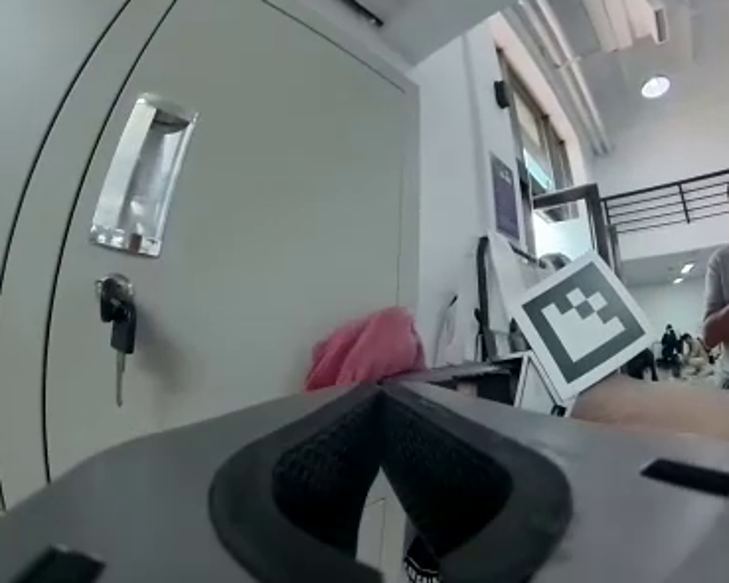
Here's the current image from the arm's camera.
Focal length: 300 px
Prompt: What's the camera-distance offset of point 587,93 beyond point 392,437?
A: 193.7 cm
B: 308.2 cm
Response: B

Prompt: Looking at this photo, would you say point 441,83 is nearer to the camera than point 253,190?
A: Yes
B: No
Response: B

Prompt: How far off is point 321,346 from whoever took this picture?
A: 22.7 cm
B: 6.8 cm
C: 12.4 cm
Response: A

